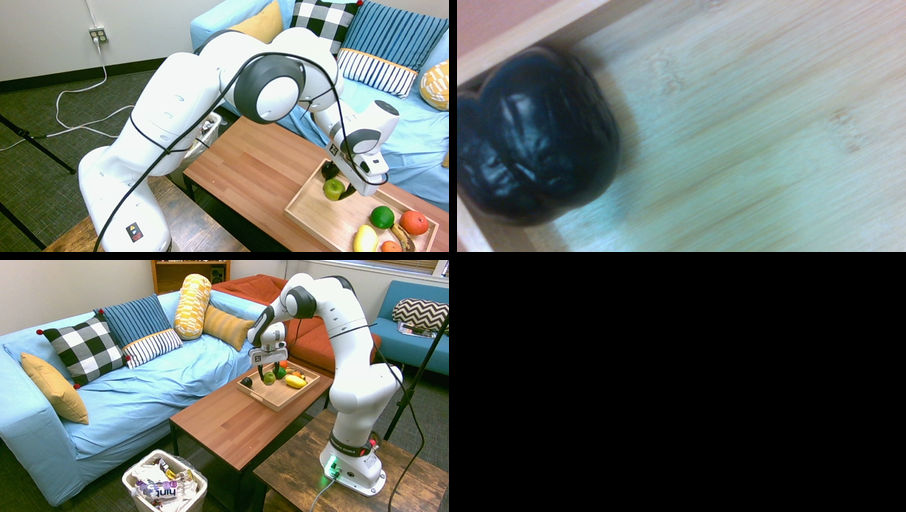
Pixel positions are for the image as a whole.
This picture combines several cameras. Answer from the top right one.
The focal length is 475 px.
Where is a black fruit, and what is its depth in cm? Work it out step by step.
Position in the image: (532, 150)
Edges: (490, 73), (567, 211)
Apparent size = √((567 - 490)² + (211 - 73)²) = 158 px
Physical size ≈ 5.3 cm
Depth = focal length × physical size / apparent size = 475 × 5.3 / 158 = 15.9 cm
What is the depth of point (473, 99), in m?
0.162
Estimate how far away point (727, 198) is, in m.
0.210
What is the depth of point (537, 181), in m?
0.160
